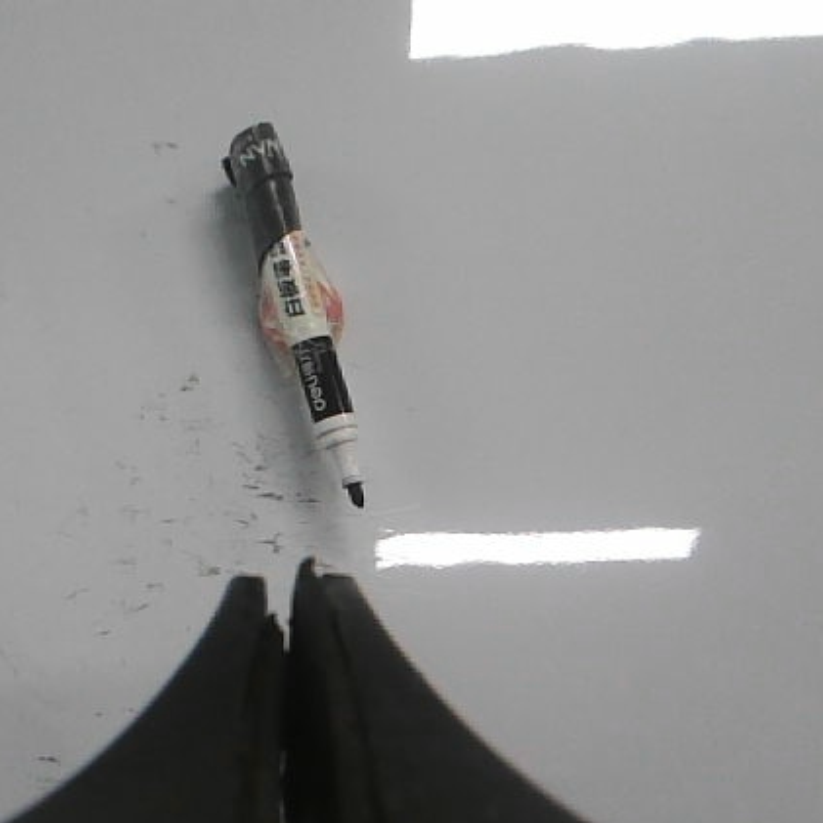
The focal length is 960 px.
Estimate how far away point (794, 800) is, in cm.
31.3
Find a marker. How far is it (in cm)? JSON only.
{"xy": [302, 303], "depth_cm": 32.4}
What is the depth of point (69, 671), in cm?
32.8
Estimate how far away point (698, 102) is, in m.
0.36
